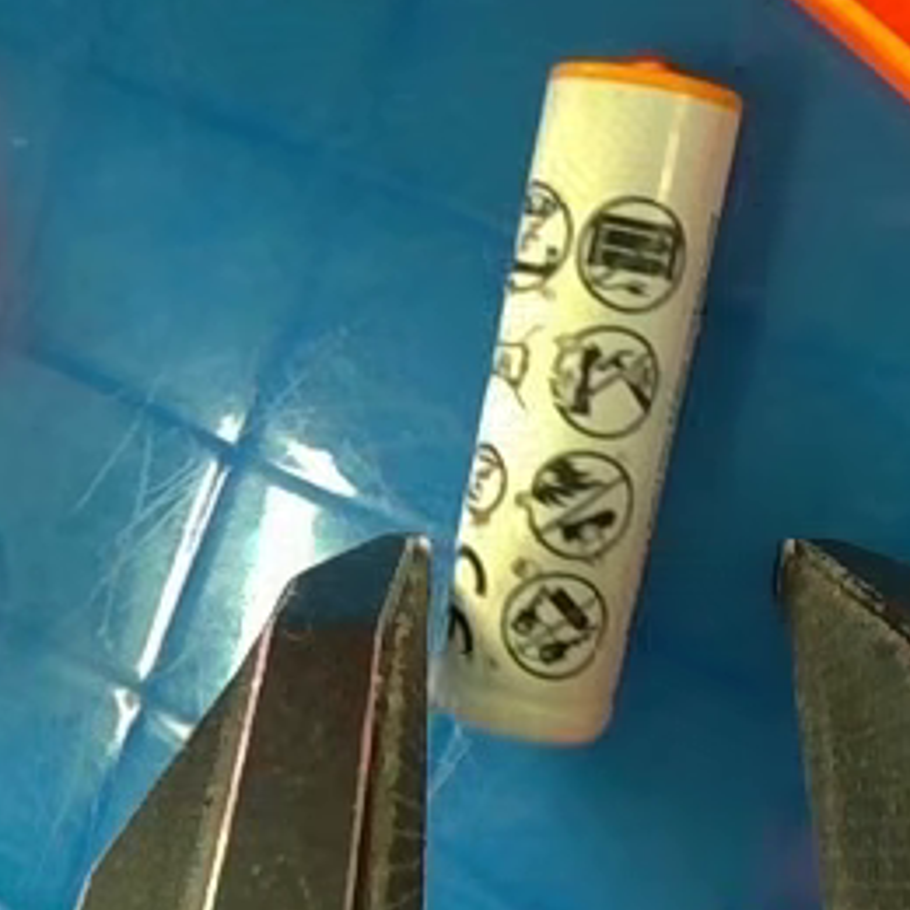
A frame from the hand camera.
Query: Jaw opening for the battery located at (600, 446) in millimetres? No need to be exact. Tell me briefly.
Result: The width of the battery located at (600, 446) is 15 mm.
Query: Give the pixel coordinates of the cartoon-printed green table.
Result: I can't find the cartoon-printed green table in this picture.
